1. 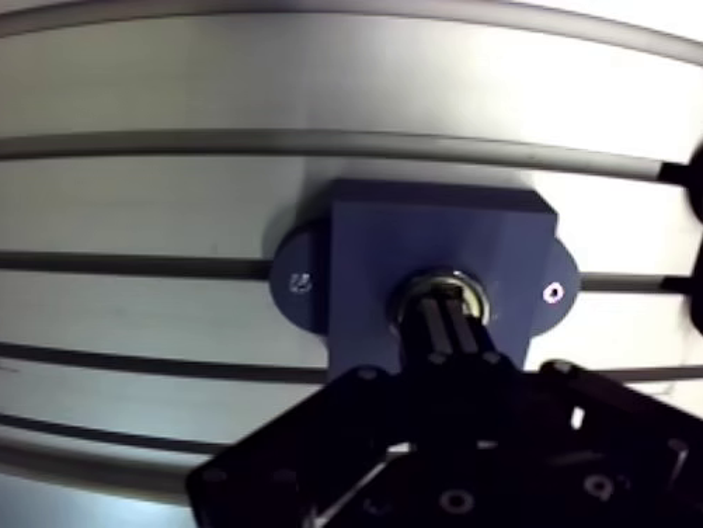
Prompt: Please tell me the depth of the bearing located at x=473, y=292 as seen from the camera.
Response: Roughly 17.6 cm

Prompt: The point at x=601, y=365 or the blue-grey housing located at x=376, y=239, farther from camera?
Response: The point at x=601, y=365

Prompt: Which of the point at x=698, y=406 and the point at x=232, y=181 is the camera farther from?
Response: The point at x=698, y=406

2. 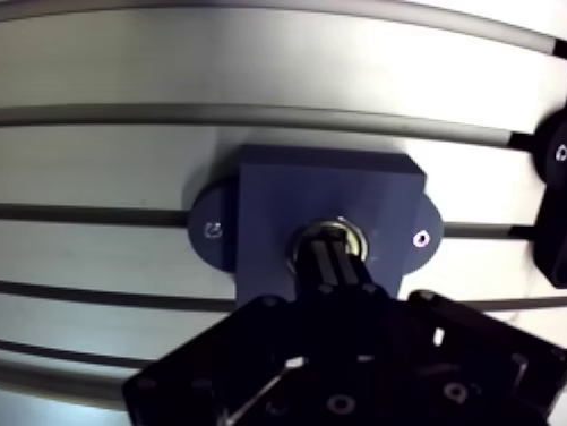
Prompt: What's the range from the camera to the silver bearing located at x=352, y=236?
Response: Roughly 17.5 cm

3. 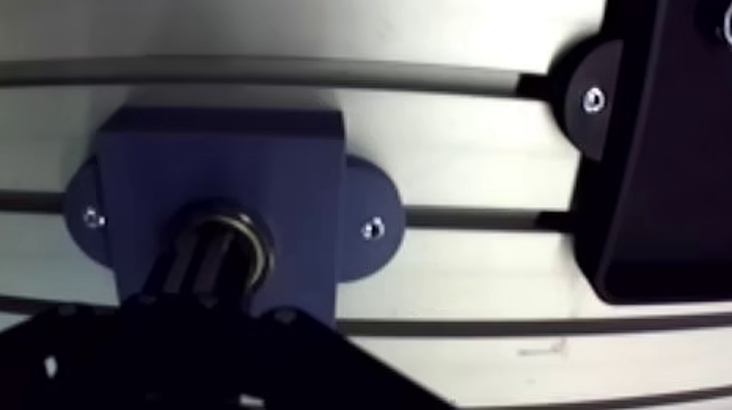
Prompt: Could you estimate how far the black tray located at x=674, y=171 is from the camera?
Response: Roughly 20.7 cm

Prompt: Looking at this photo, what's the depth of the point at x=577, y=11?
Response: Roughly 18.2 cm

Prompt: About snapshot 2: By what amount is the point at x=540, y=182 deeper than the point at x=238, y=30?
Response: Roughly 4.0 cm

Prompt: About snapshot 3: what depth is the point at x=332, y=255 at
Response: Roughly 18.8 cm

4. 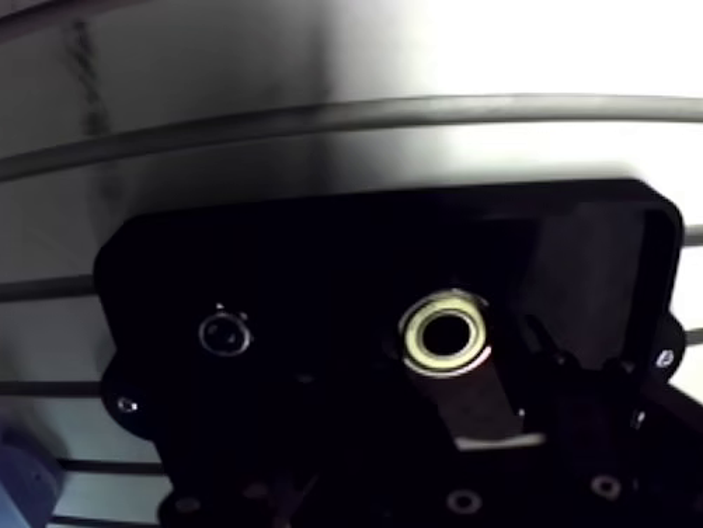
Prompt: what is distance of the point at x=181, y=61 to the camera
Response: Roughly 15.1 cm

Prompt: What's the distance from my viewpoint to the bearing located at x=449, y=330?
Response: Roughly 17.8 cm

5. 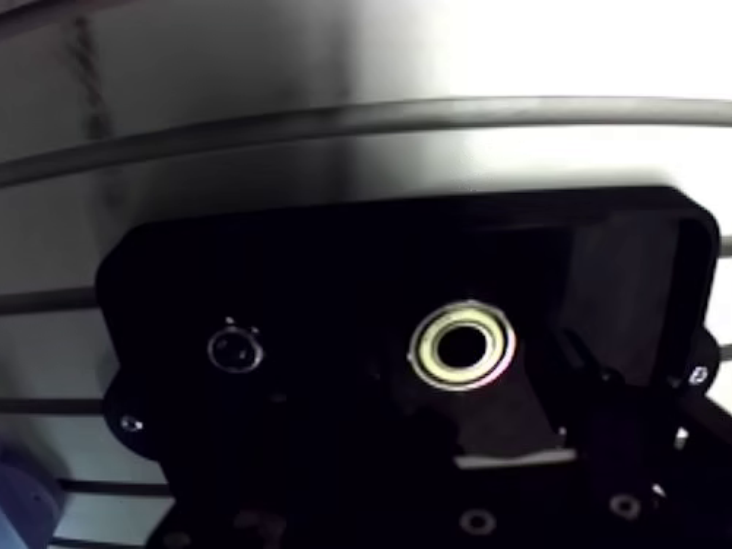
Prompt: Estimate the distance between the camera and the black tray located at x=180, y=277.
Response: Roughly 17.0 cm

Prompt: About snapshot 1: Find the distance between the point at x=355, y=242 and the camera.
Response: Roughly 17.3 cm

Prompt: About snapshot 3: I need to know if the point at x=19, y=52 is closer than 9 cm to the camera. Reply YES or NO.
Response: NO

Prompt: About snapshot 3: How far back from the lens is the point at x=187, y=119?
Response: Roughly 17.7 cm

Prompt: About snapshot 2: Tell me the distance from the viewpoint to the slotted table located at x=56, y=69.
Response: Roughly 16.0 cm

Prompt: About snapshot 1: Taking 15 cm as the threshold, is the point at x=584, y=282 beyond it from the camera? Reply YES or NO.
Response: YES

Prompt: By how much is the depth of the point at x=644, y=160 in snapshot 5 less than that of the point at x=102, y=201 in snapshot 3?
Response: 2.8 cm

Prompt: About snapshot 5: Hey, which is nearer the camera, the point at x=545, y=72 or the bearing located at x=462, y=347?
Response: The point at x=545, y=72

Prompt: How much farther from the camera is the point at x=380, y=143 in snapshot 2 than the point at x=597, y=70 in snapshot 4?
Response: 3.3 cm

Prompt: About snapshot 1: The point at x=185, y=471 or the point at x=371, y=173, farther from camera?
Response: The point at x=185, y=471

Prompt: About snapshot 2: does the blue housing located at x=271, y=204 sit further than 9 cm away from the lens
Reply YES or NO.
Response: YES

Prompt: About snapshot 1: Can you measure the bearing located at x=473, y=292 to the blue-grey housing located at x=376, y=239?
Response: Roughly 3.7 cm

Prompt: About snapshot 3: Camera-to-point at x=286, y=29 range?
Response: Roughly 17.9 cm

